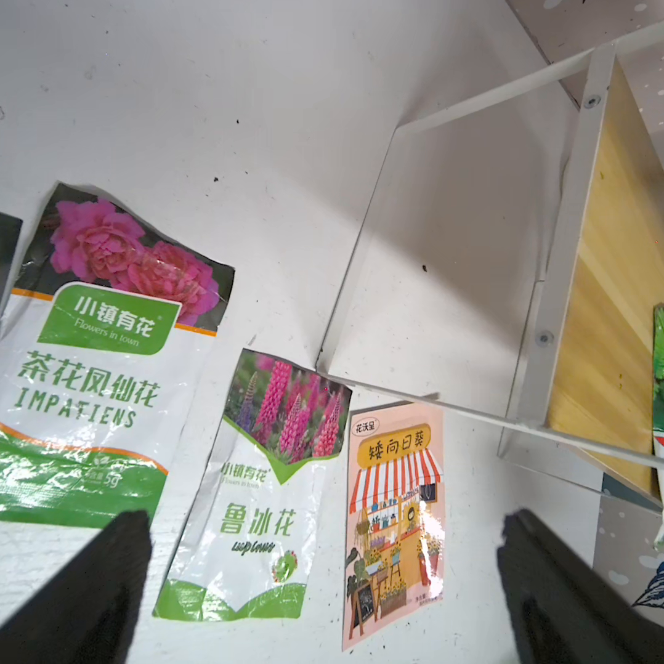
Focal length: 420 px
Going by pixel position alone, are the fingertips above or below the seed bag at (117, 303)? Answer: Below
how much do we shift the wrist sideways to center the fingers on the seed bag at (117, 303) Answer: Left by 10.8 centimeters
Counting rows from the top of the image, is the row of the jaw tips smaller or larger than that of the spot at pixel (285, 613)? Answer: Smaller
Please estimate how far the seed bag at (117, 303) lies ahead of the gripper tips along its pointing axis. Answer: 12.7 centimeters
